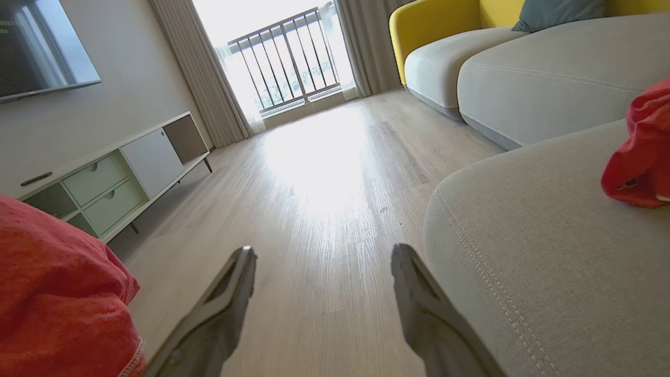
What's the range from the camera to the spot at pixel column 413, row 85 in cm? Round it.
Answer: The camera sees the spot at pixel column 413, row 85 at a depth of 248 cm.
What is the depth value of the spot at pixel column 169, row 72 in cm? Round it.
Answer: From where the picture was taken, the spot at pixel column 169, row 72 is about 318 cm away.
Distance from the spot at pixel column 78, row 206 to the spot at pixel column 413, row 85 in cm? Round it.
Answer: The straight-line distance between the spot at pixel column 413, row 85 and the spot at pixel column 78, row 206 is 213 cm.
